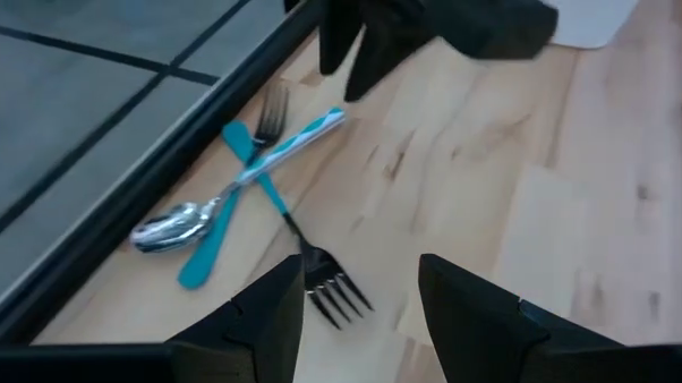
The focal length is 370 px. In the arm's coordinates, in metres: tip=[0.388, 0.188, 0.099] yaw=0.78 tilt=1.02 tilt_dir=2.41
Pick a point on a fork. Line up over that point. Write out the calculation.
Fork: at (326, 273)
Where the gripper would land: (368, 367)
Gap right in the picture: about -0.021 m
Gap up in the picture: about 0.053 m
Picture right, in the arm's axes = (cos(yaw), sin(yaw)) = (cos(0.78), sin(0.78)) = (0.711, 0.703)
Picture up, in the arm's axes = (-sin(yaw), cos(yaw)) = (-0.703, 0.711)
Move = gap right * picture right + gap up * picture up = -0.021 * (0.711, 0.703) + 0.053 * (-0.703, 0.711) = (-0.052, 0.023) m
Target = tip + move = (0.388, 0.188) + (-0.052, 0.023) = (0.336, 0.211) m
Length of the move = sqrt((-0.052)^2 + 0.023^2) = 0.057 m
Lined up before moving (within 0.02 m)? 0.057 >= 0.02, so no
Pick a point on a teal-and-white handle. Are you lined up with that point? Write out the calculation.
Teal-and-white handle: at (331, 119)
Where the gripper would land: (368, 367)
Gap right in the picture: about -0.015 m
Gap up in the picture: about 0.178 m
Picture right, in the arm's axes = (cos(yaw), sin(yaw)) = (cos(0.78), sin(0.78)) = (0.711, 0.703)
Picture up, in the arm's axes = (-sin(yaw), cos(yaw)) = (-0.703, 0.711)
Move = gap right * picture right + gap up * picture up = -0.015 * (0.711, 0.703) + 0.178 * (-0.703, 0.711) = (-0.136, 0.116) m
Target = tip + move = (0.388, 0.188) + (-0.136, 0.116) = (0.252, 0.304) m
Length of the move = sqrt((-0.136)^2 + 0.116^2) = 0.179 m
Lined up (within 0.02 m)? 0.179 >= 0.02, so no
